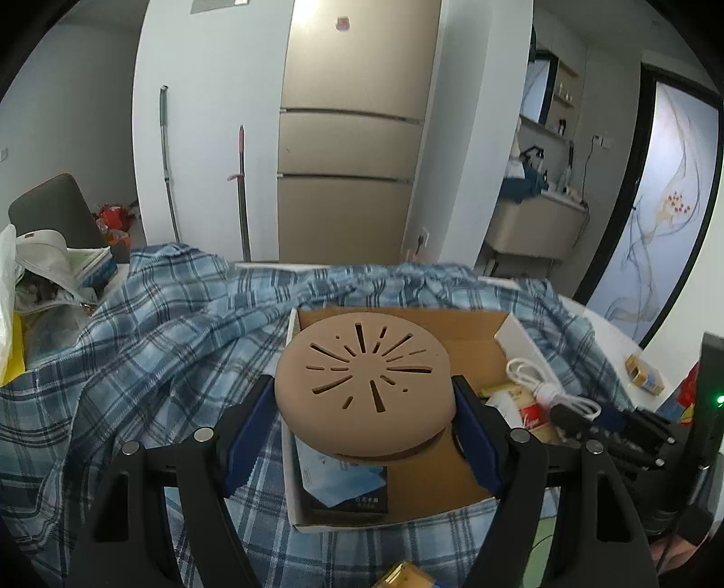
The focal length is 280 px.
**Question:** If I'm looking through this camera, how far away is the surface at <221, 118> in m?
**Answer:** 1.05 m

**Question:** Find the distance between the surface at <192, 195> and the surface at <557, 326>. I need it in m.
**Answer:** 1.68 m

**Question:** Estimate the distance between the camera and the surface at <414, 208>. I need it in m.
**Answer:** 1.61 m

**Question:** distance camera the surface at <526, 112>
I need it in m.
**Answer:** 1.33 m

**Question:** What's the depth of the surface at <563, 265> in this frame in m?
**Answer:** 1.73 m

**Question:** From the camera's viewpoint, is the surface at <473, 184> closer in than the surface at <557, 326>?
**Answer:** no

**Question:** Please determine how far apart the surface at <563, 265> and the surface at <473, 184> are. I need it in m.
**Answer:** 1.23 m

**Question:** Give an estimate of the distance between the surface at <414, 208> and the surface at <526, 112>. I need it in m.
**Answer:** 1.14 m

